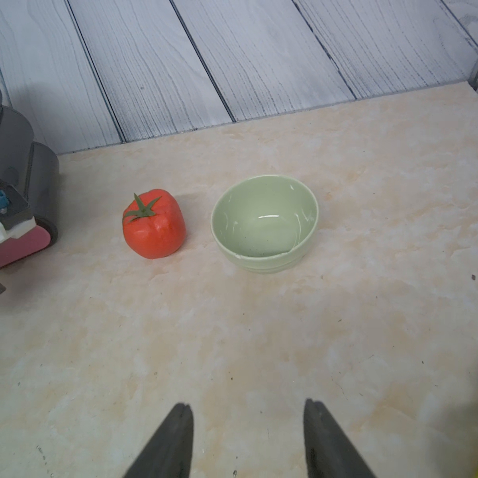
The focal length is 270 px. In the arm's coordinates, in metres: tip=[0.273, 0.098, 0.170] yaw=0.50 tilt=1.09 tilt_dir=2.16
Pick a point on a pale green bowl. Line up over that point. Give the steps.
Pale green bowl: pixel (266, 211)
Going straight down, the gripper lands at: (284, 437)
Error right in the picture ~ -0.005 m
Error up in the picture ~ 0.216 m
Picture right, in the arm's axes = (cos(yaw), sin(yaw)) = (cos(0.50), sin(0.50)) = (0.878, 0.479)
Picture up, in the arm's axes = (-sin(yaw), cos(yaw)) = (-0.479, 0.878)
Move = error right * picture right + error up * picture up = -0.005 * (0.878, 0.479) + 0.216 * (-0.479, 0.878) = (-0.108, 0.187) m
Goal = tip + move = (0.273, 0.098) + (-0.108, 0.187) = (0.165, 0.285) m
Length of the move = sqrt((-0.108)**2 + 0.187**2) = 0.216 m
Lined up before the move (within 0.02 m)? 0.216 >= 0.02, so no
